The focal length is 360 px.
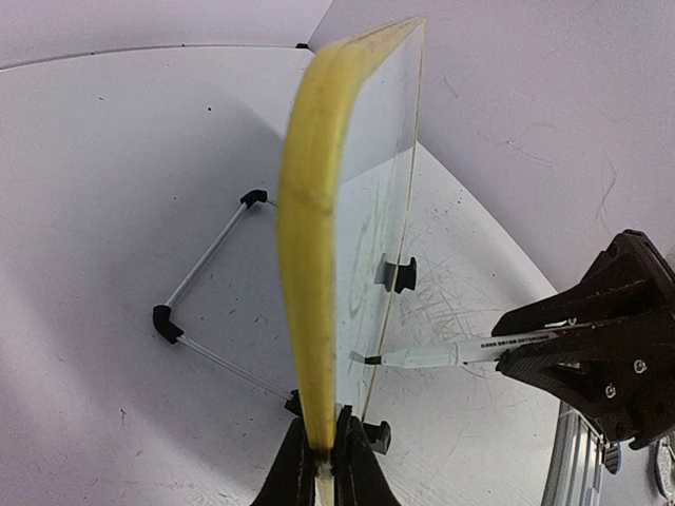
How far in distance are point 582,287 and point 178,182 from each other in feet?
0.954

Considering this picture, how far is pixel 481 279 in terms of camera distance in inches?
17.01

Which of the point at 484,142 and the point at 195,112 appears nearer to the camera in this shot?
the point at 195,112

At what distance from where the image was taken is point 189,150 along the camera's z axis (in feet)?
1.030

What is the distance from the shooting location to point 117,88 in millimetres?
315

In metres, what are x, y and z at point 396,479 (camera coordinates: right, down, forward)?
(0.047, 0.163, 0.213)

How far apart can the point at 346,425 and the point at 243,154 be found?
0.312 metres

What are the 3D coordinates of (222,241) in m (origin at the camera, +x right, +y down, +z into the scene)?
(-0.083, -0.004, 0.271)

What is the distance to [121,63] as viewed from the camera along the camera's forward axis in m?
0.345

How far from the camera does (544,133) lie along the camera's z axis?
50.8cm

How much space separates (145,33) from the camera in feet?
1.327

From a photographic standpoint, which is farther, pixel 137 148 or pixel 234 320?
pixel 137 148

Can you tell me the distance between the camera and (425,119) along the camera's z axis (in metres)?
0.625

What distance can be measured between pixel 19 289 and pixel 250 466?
177 mm

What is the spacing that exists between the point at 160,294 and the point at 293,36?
63.8 centimetres

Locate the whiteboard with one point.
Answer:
[365, 237]

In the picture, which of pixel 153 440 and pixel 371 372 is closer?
pixel 153 440

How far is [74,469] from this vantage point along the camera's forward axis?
0.416 feet
